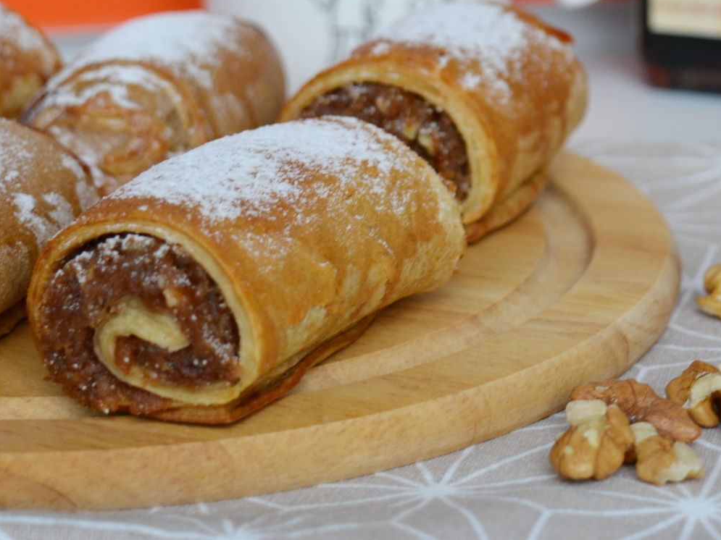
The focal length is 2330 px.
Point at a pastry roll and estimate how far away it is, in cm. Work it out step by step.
Location: (240, 266)
Edge pixels: (40, 349), (440, 184)
Size in the image = √((440 − 40)² + (349 − 184)²) = 433 px
Physical size ≈ 8.0 cm
Distance from the camera = focal length × physical size / size in the image = 2330 × 8.0 / 433 = 43.0 cm
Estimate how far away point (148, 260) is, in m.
0.426
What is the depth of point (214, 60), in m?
0.528
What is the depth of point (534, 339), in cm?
45.7
